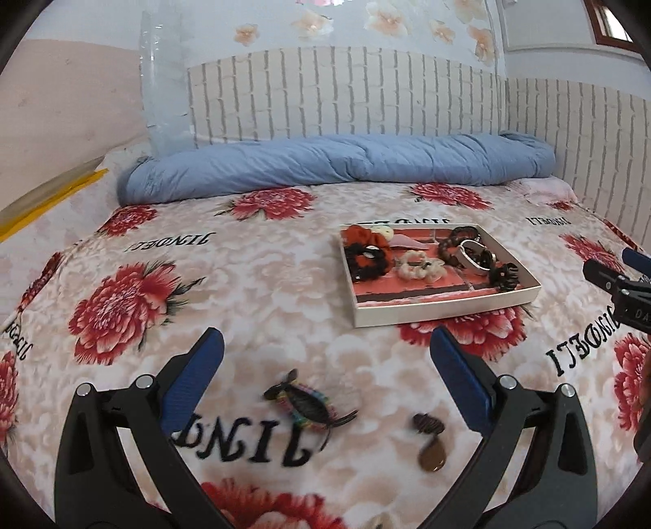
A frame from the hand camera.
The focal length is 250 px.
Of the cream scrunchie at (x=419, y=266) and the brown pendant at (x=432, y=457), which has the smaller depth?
Going with the brown pendant.
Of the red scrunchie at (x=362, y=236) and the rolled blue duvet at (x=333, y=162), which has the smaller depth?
Going with the red scrunchie.
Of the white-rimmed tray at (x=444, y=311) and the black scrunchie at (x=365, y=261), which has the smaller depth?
Going with the white-rimmed tray.
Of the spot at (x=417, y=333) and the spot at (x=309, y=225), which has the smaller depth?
Going with the spot at (x=417, y=333).
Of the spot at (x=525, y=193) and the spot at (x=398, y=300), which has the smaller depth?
Going with the spot at (x=398, y=300).
